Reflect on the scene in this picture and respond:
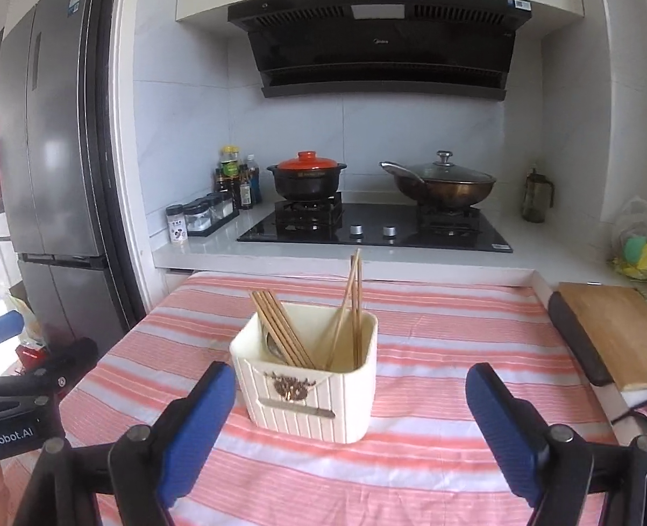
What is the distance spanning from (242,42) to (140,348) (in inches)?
48.03

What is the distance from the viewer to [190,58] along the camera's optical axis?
92.5cm

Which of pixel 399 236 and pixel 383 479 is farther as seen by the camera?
pixel 399 236

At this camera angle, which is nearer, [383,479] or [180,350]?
[383,479]

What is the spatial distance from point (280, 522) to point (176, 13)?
127.9 cm

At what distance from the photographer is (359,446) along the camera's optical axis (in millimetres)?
364

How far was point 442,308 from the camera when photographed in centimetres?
64.7

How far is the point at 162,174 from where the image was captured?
35.56 inches

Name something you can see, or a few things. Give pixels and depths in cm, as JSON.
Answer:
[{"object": "cream holder", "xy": [310, 376], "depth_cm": 33.1}]

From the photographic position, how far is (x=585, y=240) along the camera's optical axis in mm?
730

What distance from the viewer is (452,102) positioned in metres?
1.065

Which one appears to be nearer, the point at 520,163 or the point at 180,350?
the point at 180,350

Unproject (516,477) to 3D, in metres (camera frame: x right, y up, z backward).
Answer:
(0.054, -0.061, -0.067)

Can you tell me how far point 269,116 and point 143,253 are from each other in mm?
742

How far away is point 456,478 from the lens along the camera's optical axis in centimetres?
30.1

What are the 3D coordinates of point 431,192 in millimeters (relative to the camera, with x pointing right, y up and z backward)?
(289, 192, -844)

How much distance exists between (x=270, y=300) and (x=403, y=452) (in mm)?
270

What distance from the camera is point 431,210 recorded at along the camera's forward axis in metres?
0.921
